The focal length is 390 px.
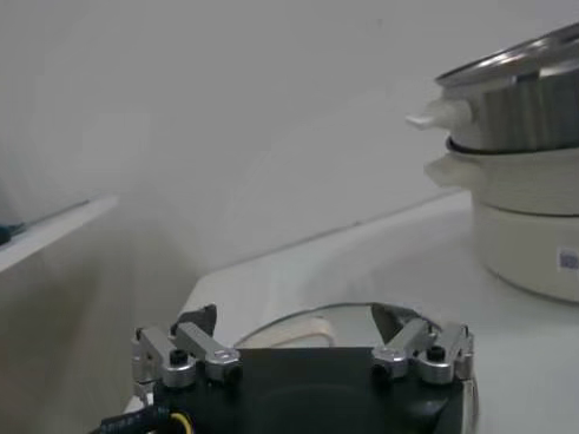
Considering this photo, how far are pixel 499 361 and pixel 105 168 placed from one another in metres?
0.694

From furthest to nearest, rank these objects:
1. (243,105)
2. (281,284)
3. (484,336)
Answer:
(243,105)
(281,284)
(484,336)

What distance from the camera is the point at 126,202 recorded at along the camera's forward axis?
73.9cm

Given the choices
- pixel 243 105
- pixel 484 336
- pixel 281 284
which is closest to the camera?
pixel 484 336

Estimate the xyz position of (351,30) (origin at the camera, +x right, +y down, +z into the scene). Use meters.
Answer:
(0.104, -0.312, 0.651)

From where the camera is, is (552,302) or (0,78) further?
(0,78)

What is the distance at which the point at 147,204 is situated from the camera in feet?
2.423

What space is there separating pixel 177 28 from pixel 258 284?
45.7 cm

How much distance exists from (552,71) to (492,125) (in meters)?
0.064

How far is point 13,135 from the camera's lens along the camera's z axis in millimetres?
717

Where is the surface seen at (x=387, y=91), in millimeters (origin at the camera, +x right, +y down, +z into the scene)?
(167, -216, 673)

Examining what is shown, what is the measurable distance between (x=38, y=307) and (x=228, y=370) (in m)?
0.835

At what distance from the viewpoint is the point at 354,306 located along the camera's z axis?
18.12 inches

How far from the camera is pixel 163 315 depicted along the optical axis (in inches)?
31.33

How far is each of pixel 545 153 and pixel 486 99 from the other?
6.7 centimetres

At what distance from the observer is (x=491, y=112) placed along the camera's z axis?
331mm

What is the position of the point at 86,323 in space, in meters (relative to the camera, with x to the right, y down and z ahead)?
(-0.435, 0.228, 0.807)

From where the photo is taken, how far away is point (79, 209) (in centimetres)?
61.0

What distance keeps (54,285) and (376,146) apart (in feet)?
2.320

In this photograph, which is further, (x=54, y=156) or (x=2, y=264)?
(x=54, y=156)

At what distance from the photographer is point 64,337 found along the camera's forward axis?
816mm

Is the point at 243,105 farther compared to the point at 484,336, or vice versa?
the point at 243,105

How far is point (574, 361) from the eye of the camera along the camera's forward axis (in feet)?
0.956
